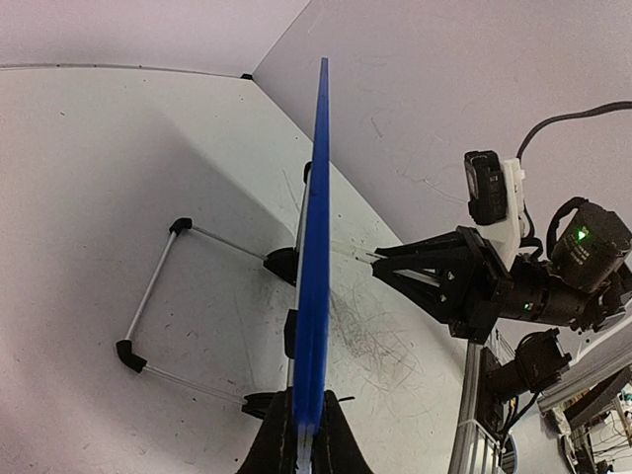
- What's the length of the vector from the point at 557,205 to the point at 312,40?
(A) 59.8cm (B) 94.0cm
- A
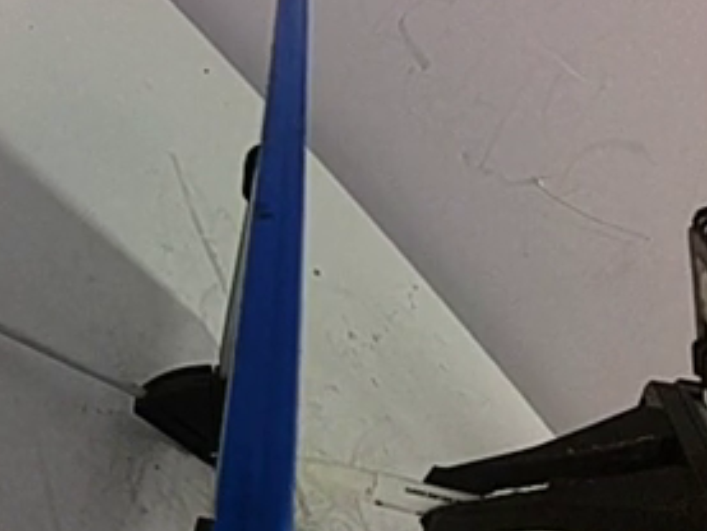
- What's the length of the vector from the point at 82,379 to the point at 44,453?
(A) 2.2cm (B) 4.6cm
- B
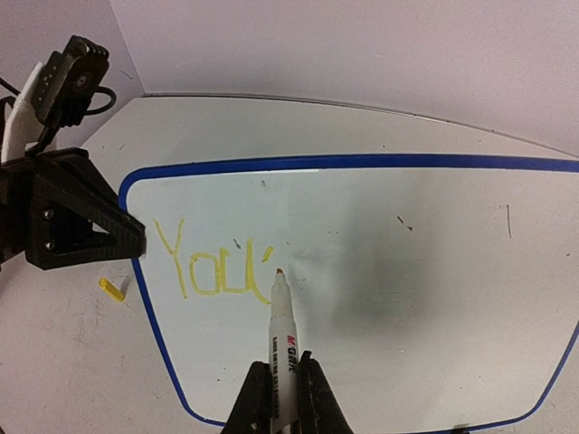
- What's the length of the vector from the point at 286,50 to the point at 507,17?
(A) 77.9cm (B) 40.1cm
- B
